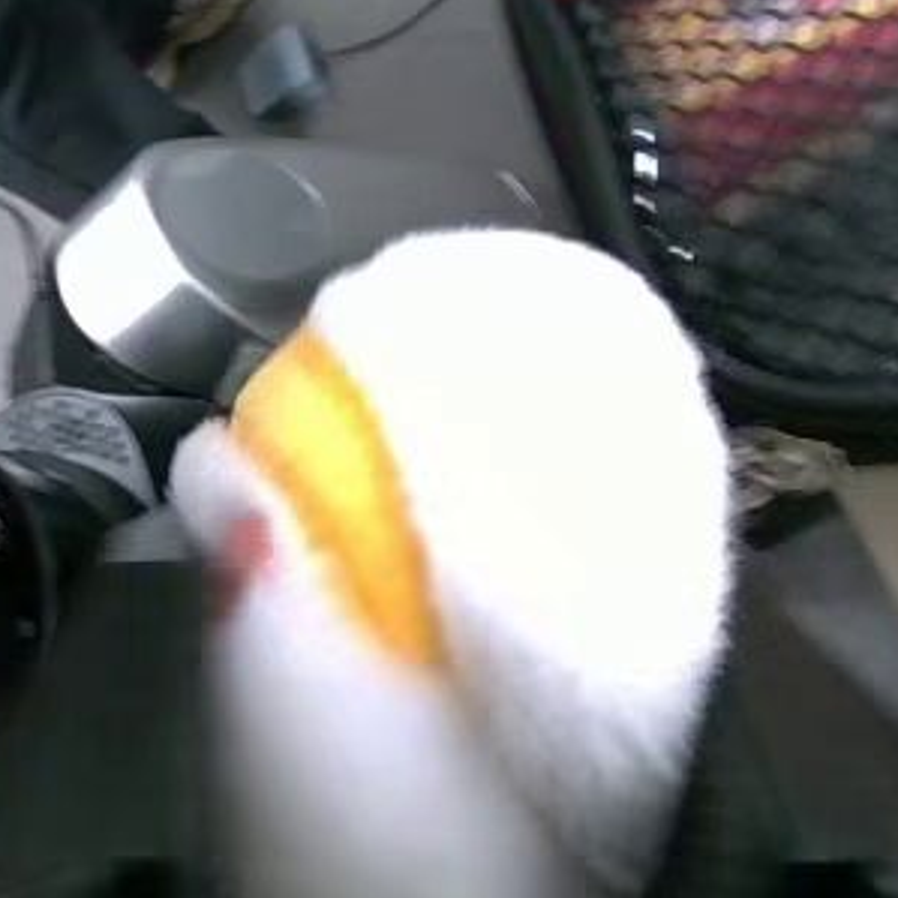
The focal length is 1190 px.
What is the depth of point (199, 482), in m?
0.082
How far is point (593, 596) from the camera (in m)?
0.066
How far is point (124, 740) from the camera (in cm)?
6.6
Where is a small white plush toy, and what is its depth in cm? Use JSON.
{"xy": [461, 500], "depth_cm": 6.7}
